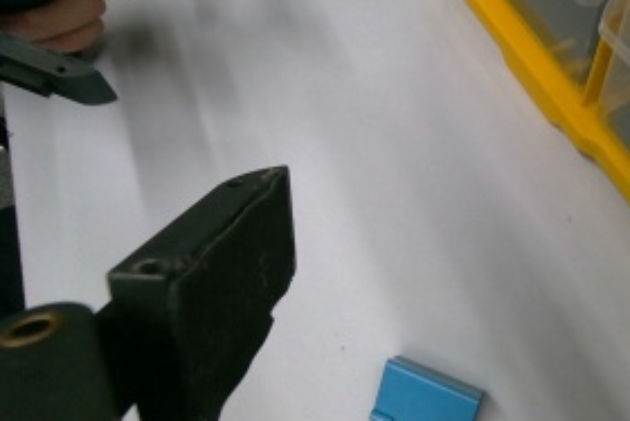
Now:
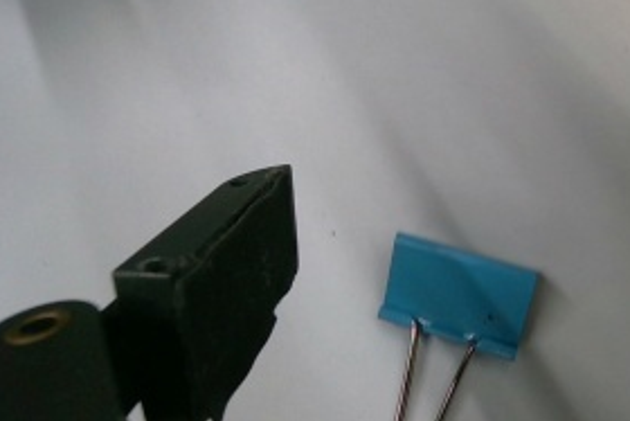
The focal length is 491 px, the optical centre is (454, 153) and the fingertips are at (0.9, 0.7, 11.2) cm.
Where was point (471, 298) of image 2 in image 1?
[434, 411]
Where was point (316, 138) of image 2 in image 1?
[336, 271]
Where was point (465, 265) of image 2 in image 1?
[433, 388]
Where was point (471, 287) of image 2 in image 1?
[435, 403]
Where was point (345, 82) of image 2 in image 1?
[360, 228]
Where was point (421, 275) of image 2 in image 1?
[402, 392]
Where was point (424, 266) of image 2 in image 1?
[404, 385]
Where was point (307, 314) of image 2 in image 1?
[317, 407]
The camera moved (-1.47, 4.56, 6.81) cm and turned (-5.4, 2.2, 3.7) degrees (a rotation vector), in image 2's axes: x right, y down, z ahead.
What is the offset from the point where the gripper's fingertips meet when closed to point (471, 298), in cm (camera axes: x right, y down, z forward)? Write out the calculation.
In image 1: (434, 411)
Lens distortion: small
Without the rotation = (434, 411) rotated by (5.4, -2.2, -3.7) degrees = (431, 356)
Shift in y = 356 - 298 = 58 px
Pixels from centre = 356 - 153 = 203 px
Depth = (focal length × move down - pixels from centre × move ahead) / shift = (491 × 4.56 - 203 × 6.81) / 58 = (2238.96 - 1382.43) / 58 = 856.53 / 58 = 14.8 cm
Right of the camera = (x - centre x) × depth / focal length = (471 - 454) × 14.8 / 491 = 0.5 cm
Down from the camera = (y - centre y) × depth / focal length = (298 - 153) × 14.8 / 491 = 4.4 cm
From the fingertips = (right, down, depth) - fingertips = (0.5, 4.4, 14.8) - (0.9, 0.7, 11.2) = (-0.4, 3.7, 3.6) cm
Between the fingers? no
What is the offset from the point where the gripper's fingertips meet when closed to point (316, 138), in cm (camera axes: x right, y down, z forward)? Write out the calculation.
In image 1: (336, 271)
Lens distortion: small
Without the rotation = (336, 271) rotated by (5.4, -2.2, -3.7) degrees = (325, 232)
Shift in y = 232 - 138 = 94 px
Pixels from centre = 232 - 153 = 79 px
Depth = (focal length × move down - pixels from centre × move ahead) / shift = (491 × 4.56 - 79 × 6.81) / 94 = (2238.96 - 537.99) / 94 = 1700.97 / 94 = 18.1 cm
Right of the camera = (x - centre x) × depth / focal length = (316 - 454) × 18.1 / 491 = -5.1 cm
Down from the camera = (y - centre y) × depth / focal length = (138 - 153) × 18.1 / 491 = -0.6 cm
From the fingertips = (right, down, depth) - fingertips = (-5.1, -0.6, 18.1) - (0.9, 0.7, 11.2) = (-6.0, -1.3, 6.9) cm
Between the fingers? no
